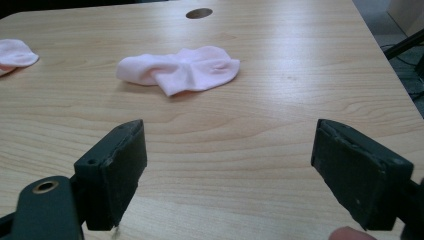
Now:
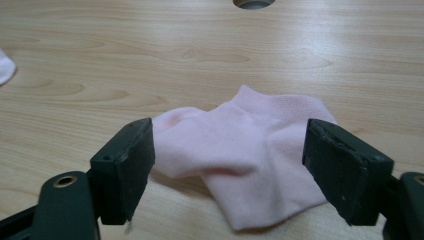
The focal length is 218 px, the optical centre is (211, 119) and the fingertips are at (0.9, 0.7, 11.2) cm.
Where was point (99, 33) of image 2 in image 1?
[97, 37]
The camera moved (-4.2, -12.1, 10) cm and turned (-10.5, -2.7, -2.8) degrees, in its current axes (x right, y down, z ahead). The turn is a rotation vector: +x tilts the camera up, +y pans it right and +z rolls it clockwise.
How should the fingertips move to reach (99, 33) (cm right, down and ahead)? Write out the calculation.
Same point in image 1: (97, 37)
Lens distortion: small
Corrected for the turn = (97, 37) rotated by (10.5, 2.7, 2.8) degrees = (105, -16)
Disparity in y = -16 - 33 = -49 px
Pixels from centre = -16 - 119 = -135 px
Depth = (focal length * move down - pixels from centre * move ahead) / disparity = (218 * (-12.1) - (-135) * 10) / (-49) = (-2637.8 - (-1350)) / (-49) = -1287.8 / (-49) = 26.3 cm
Right of the camera ≈ -13.6 cm
Down from the camera ≈ -10.5 cm
Offset = (right, down, depth) - fingertips = (-13.6, -10.5, 26.3) - (0.9, 0.7, 11.2) = (-14.5, -11.2, 15.1) cm
If I closed now, would that point be between the fingertips? no
